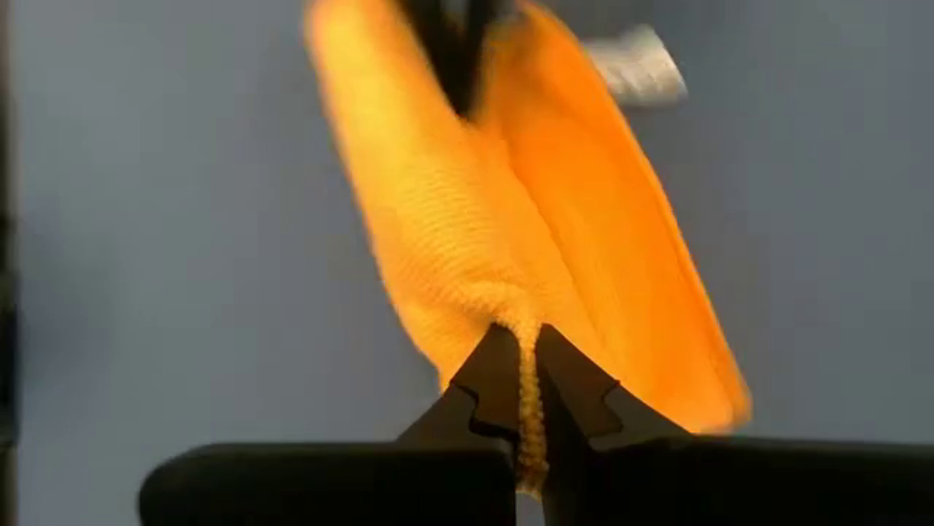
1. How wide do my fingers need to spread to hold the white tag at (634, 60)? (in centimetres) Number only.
2.4
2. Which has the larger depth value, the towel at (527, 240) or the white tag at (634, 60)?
white tag
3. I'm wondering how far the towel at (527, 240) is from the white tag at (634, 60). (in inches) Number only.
3.5
